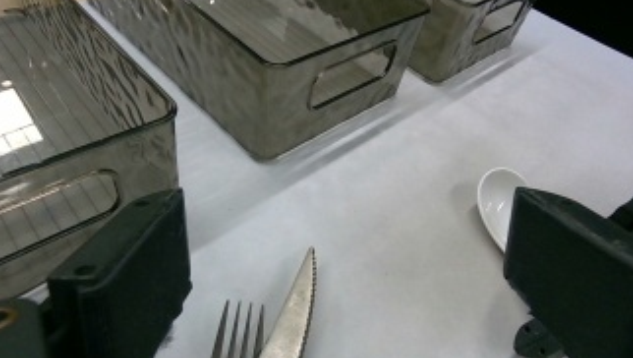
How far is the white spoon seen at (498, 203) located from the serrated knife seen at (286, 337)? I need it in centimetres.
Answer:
Around 16.4 cm.
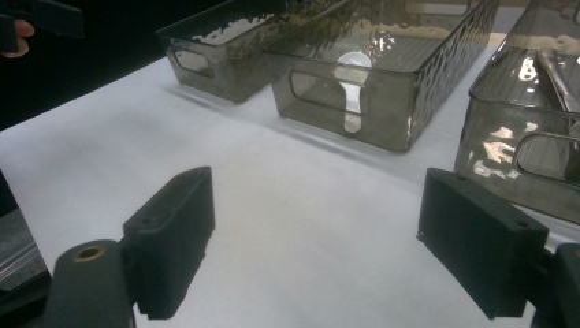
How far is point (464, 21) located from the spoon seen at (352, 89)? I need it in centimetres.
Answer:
Around 12.0 cm.
